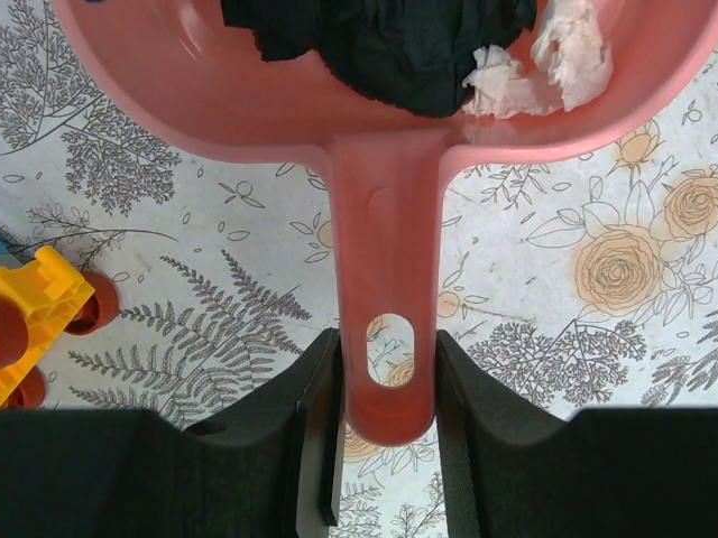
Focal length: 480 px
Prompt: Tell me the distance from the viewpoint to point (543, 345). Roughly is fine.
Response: Approximately 0.22 meters.

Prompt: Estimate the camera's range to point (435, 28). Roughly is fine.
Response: Approximately 0.11 meters.

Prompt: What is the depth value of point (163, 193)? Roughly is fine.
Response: Approximately 0.21 meters.

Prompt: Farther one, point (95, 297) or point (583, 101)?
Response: Point (95, 297).

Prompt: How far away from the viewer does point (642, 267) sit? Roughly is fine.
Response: Approximately 0.20 meters.

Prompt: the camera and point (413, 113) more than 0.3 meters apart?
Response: No.

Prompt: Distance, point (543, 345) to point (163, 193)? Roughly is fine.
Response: Approximately 0.18 meters.

